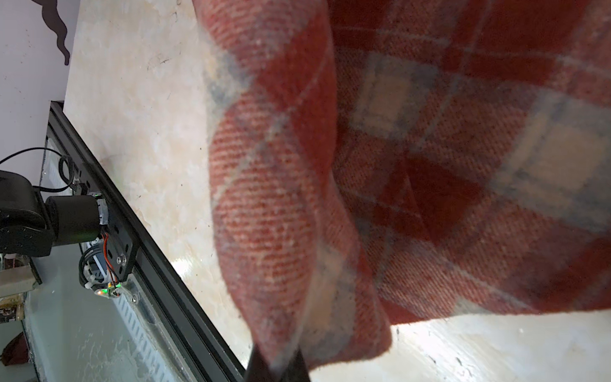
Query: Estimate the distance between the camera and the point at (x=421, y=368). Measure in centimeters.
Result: approx. 17.7 cm
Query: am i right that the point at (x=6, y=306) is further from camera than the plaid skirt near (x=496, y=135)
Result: yes
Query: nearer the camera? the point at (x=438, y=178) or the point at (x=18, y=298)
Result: the point at (x=438, y=178)
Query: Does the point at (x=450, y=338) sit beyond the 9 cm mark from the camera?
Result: yes
